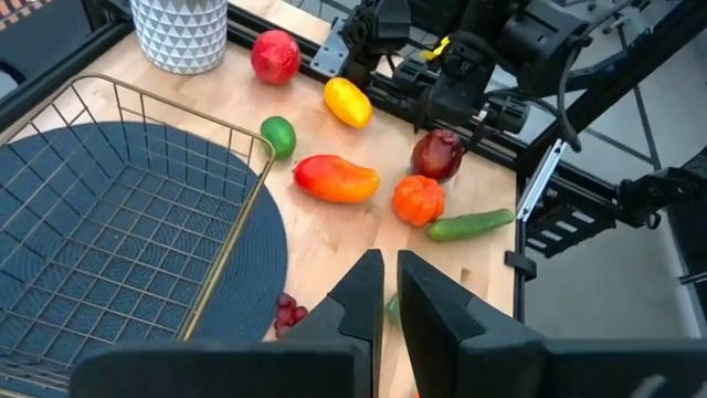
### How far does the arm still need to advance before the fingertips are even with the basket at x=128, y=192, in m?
0.325 m.

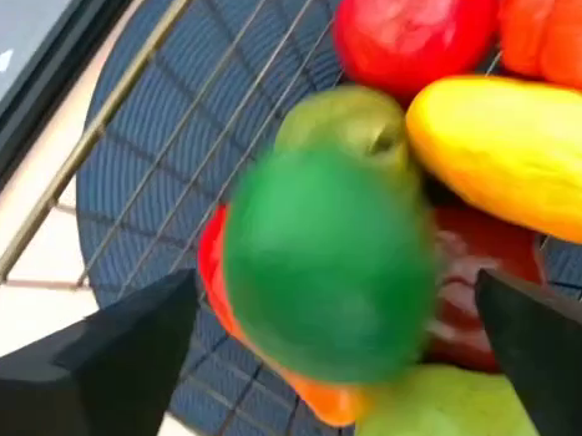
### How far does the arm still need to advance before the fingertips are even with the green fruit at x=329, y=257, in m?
0.006 m.

